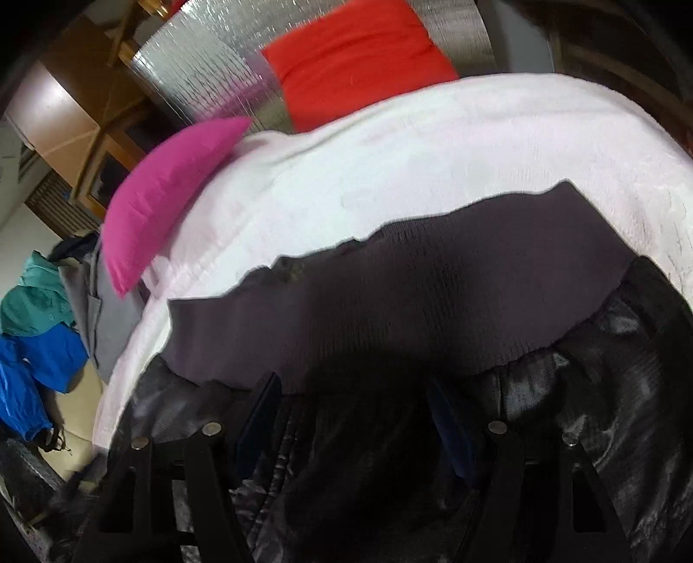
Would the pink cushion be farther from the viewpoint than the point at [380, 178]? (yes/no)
yes
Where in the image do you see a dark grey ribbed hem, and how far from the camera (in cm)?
[389, 295], 13.4cm
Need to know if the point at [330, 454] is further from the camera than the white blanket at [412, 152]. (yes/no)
no
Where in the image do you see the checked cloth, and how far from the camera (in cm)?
This image doesn't seem to have a checked cloth in it.
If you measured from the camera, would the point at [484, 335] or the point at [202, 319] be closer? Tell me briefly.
the point at [484, 335]
